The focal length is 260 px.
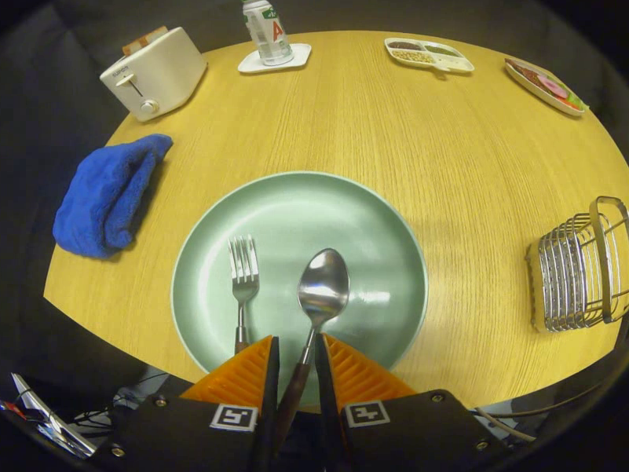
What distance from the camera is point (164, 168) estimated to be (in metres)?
0.299

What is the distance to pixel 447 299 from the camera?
0.179 meters

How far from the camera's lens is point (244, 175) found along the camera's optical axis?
0.267 metres

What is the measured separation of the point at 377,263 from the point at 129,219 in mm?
260

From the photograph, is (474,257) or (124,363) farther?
(124,363)

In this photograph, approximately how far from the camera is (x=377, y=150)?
256 millimetres

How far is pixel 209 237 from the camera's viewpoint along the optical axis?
0.707ft

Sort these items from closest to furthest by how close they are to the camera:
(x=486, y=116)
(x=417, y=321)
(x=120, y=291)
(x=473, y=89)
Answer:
1. (x=417, y=321)
2. (x=120, y=291)
3. (x=486, y=116)
4. (x=473, y=89)

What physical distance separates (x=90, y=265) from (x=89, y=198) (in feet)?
0.372

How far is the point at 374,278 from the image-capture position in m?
0.188

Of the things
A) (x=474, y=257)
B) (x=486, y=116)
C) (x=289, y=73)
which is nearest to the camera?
(x=474, y=257)

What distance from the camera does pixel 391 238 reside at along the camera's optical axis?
19.0 centimetres

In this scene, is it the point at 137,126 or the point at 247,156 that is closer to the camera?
the point at 247,156

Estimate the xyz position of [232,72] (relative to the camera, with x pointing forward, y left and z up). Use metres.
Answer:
(0.399, 0.157, 0.379)

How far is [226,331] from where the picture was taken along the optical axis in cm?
18.9

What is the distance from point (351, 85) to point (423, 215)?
0.262 meters

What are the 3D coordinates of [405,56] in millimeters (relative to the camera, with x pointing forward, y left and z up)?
(330, -173, 370)

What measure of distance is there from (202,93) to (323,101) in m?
0.246

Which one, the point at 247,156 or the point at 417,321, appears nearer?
the point at 417,321

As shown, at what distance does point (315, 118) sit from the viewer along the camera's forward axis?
29.4 centimetres

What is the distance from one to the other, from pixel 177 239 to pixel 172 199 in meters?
0.067

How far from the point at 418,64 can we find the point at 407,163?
0.915 ft

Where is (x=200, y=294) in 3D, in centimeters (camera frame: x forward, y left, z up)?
(20.3, 9.8, -5.9)
